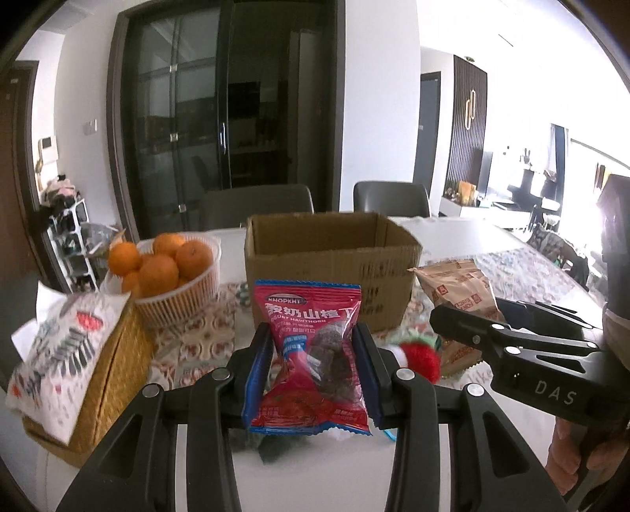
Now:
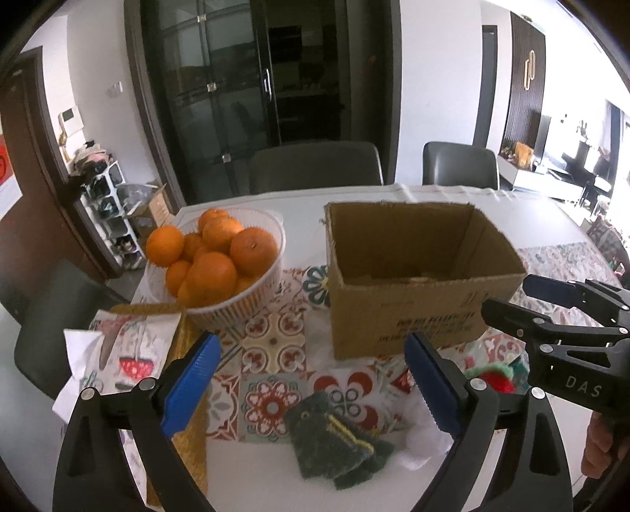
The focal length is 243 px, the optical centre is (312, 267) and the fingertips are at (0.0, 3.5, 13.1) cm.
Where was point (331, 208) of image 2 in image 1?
[253, 221]
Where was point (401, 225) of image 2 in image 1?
[312, 228]
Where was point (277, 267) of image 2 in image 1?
[213, 276]
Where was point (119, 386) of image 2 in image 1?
[73, 329]
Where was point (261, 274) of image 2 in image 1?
[198, 275]
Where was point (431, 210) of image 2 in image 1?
[339, 217]
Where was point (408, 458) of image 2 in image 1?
[334, 427]
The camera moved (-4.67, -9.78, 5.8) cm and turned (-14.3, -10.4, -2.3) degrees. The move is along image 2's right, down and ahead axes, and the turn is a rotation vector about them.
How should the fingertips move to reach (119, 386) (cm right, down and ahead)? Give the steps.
Same point in image 1: (73, 329)
Lens distortion: too large to triangulate
Depth by eye ≈ 15.0 cm
Right of the camera ≈ -17.7 cm
Down from the camera ≈ 10.9 cm
Offset = (right, down, depth) − fingertips = (-17.7, 10.9, 15.0) − (0.0, 3.5, 13.1) = (-17.7, 7.4, 1.9) cm
Would closing now pinch that exact spot? no
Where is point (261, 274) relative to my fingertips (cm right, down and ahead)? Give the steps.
Same point in image 1: (198, 275)
Lens distortion: small
Without the rotation = (198, 275) rotated by (14.3, 10.4, 2.3) degrees = (247, 211)
Shift in y = 211 − 274 = -63 px
Pixels from centre = 211 − 267 = -56 px
Depth = (focal length × move down − pixels from centre × move ahead) / shift = (243 × (-9.78) − (-56) × 5.8) / (-63) = (-2376.54 − (-324.8)) / (-63) = -2051.74 / (-63) = 32.6 cm
Right of the camera = (x − centre x) × depth / focal length = (261 − 312) × 32.6 / 243 = -6.8 cm
Down from the camera = (y − centre y) × depth / focal length = (274 − 267) × 32.6 / 243 = 0.9 cm
Offset = (right, down, depth) − fingertips = (-6.8, 0.9, 32.6) − (0.0, 3.5, 13.1) = (-6.8, -2.6, 19.5) cm
Would closing now pinch that exact spot? no
